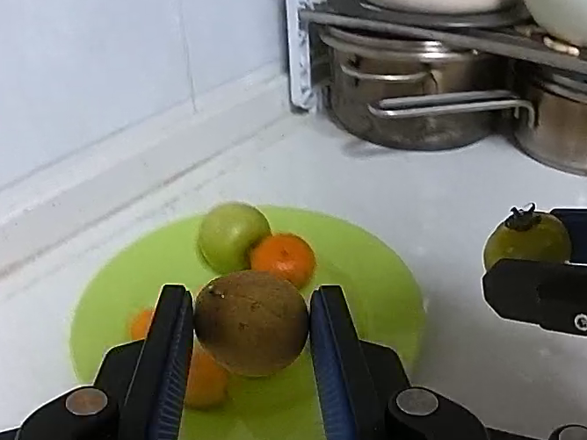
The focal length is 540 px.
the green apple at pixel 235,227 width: 40 millimetres
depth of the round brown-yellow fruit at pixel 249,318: 116 millimetres
